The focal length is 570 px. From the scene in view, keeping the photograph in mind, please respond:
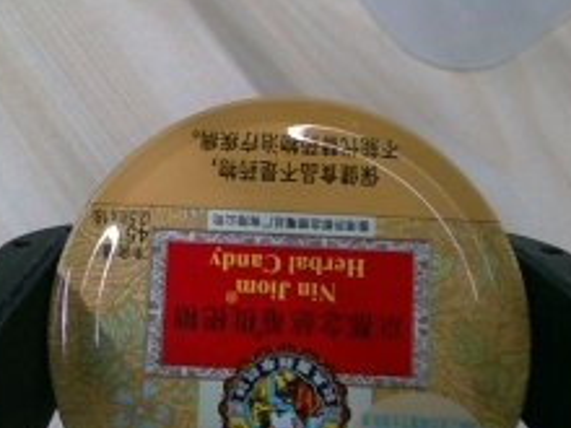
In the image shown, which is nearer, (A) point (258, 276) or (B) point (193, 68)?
(A) point (258, 276)

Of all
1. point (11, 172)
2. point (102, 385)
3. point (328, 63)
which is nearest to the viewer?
point (102, 385)

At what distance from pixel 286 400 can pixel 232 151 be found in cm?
3.2

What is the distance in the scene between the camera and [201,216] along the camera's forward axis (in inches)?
2.79

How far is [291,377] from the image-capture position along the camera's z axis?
7.0 centimetres

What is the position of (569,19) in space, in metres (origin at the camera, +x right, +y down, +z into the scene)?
(0.092, -0.064, 0.196)

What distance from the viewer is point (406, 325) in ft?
0.237

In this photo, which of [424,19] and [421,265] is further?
[424,19]

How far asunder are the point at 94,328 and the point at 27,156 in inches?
4.38

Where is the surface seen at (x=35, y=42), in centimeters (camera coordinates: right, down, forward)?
(-7.8, -5.3, 16.7)

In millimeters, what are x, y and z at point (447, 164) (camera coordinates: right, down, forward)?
(20, -6, 75)

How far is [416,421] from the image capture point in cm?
7.1

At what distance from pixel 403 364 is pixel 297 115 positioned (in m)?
0.034

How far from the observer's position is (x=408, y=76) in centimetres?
18.4

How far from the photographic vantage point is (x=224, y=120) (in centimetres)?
7.2

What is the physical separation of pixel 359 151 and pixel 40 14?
5.51 inches

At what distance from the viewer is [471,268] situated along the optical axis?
74 mm

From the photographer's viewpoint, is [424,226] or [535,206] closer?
[424,226]

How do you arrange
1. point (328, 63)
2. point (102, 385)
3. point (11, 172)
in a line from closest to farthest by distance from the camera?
point (102, 385) < point (11, 172) < point (328, 63)

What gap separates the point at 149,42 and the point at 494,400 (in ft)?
0.471

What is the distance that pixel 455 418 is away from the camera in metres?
0.072

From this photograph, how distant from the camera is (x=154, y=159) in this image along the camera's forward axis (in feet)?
0.233
